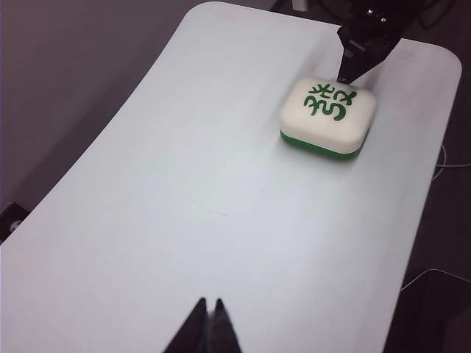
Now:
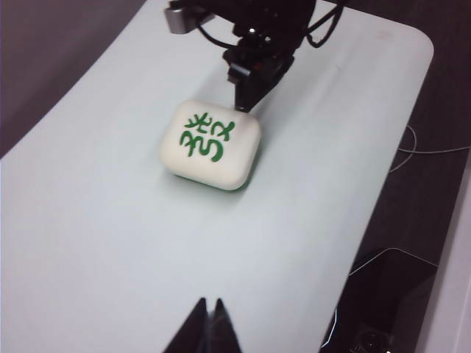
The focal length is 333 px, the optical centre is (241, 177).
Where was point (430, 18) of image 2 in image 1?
[447, 29]
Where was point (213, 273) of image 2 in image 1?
[254, 314]
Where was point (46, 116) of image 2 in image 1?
[81, 161]
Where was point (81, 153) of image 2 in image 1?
[116, 195]
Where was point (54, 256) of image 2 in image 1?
[94, 301]
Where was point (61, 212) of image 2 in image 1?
[99, 255]
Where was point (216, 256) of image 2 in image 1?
[256, 294]
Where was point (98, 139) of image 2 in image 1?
[131, 180]
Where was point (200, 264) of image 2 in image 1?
[240, 304]
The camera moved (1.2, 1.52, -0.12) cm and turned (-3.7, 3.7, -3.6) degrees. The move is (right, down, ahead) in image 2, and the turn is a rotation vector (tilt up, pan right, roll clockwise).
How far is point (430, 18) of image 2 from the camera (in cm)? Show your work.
Match in image 1: (447, 29)
Lens distortion: small
Corrected for the turn = (447, 29) rotated by (3.7, -3.7, 3.6) degrees = (433, 21)
Disparity in x = 433 - 430 = 3 px, too small to triangulate
Depth by eye ≈ 147.1 cm
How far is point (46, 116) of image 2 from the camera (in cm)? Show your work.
Match in image 1: (81, 161)
Lens distortion: small
Corrected for the turn = (81, 161) rotated by (3.7, -3.7, 3.6) degrees = (55, 127)
Disparity in y = 127 - 116 = 11 px
Pixels from centre = 127 - 177 = -50 px
Depth = (focal length × move down - pixels from centre × move ahead) / disparity = (333 × 1.52 - (-50) × (-0.12)) / 11 = (506.16 - 6) / 11 = 500.16 / 11 = 45.5 cm
